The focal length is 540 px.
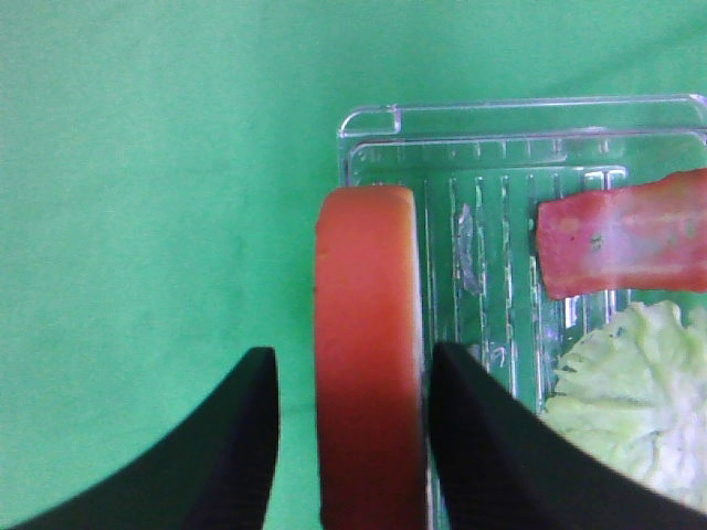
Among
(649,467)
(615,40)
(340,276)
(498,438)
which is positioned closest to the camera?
(498,438)

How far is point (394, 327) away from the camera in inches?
4.04

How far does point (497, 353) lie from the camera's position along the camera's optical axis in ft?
0.77

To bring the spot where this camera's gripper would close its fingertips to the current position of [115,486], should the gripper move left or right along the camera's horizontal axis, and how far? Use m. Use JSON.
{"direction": "left", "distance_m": 0.029}

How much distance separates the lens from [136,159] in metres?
0.23

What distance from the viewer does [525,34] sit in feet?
0.77

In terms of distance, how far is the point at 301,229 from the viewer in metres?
0.23

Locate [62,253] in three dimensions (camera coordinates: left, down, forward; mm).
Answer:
(118, 5, 225)

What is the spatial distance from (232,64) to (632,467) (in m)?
0.23

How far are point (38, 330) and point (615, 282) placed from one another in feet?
0.79

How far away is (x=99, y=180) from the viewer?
0.23 m

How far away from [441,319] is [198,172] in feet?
0.39

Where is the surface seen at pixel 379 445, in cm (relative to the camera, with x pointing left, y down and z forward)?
(-0.5, 3.8, 10.2)

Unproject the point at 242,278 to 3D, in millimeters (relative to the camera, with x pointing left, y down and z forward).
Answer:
(46, 16, 229)

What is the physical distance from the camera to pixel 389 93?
0.761ft

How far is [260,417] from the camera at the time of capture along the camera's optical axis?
0.321 ft

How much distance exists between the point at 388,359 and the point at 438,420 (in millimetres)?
20

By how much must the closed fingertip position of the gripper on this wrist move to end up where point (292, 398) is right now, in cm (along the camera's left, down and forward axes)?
(2.5, 3.5, 11.0)

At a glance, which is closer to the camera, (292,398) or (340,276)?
(340,276)

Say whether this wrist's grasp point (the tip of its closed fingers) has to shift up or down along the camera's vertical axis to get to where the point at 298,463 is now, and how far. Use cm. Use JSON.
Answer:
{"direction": "down", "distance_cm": 6.2}

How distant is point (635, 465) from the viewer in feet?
0.72

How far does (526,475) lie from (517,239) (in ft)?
0.57

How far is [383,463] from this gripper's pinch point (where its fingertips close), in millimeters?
22

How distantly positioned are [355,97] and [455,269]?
0.279ft

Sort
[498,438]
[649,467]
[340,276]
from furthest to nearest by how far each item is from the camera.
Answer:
1. [649,467]
2. [340,276]
3. [498,438]

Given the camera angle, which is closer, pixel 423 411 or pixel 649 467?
pixel 423 411
